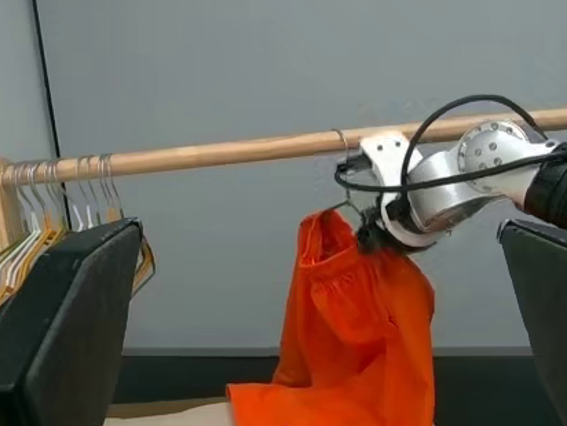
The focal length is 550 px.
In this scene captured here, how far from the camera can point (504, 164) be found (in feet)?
1.316

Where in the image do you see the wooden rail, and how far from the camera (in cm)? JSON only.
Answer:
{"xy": [241, 149], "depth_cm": 65.0}

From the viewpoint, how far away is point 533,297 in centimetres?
9.7

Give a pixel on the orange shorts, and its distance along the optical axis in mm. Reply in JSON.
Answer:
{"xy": [359, 360], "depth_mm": 617}

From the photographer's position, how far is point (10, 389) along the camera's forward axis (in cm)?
6.0

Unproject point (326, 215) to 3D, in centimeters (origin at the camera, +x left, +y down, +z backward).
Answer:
(-5.3, 0.4, -68.3)

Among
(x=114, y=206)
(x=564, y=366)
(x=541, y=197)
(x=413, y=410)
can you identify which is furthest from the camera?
(x=114, y=206)

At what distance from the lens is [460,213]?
44.9 cm

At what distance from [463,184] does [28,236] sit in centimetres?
50.0

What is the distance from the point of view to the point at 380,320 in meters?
0.591

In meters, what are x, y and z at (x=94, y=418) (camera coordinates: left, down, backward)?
(0.027, 0.030, -0.077)

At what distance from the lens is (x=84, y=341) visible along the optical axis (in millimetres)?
73

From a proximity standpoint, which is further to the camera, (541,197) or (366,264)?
(366,264)

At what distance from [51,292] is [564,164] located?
38.1 centimetres

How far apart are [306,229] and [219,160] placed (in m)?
0.143

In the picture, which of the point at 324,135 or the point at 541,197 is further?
the point at 324,135

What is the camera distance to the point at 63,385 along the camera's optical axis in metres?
0.068

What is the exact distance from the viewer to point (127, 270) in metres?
0.095
